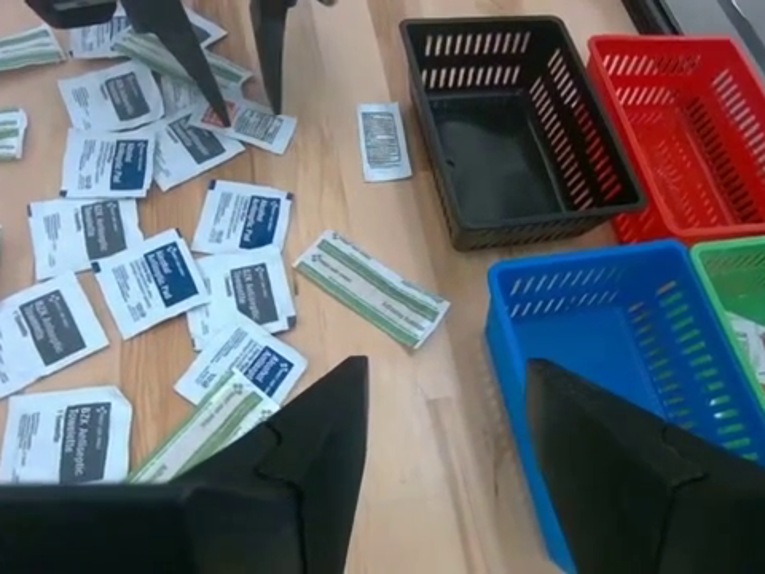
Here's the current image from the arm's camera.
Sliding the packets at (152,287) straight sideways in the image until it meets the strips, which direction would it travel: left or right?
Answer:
right
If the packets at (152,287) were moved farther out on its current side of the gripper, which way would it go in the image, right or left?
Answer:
left
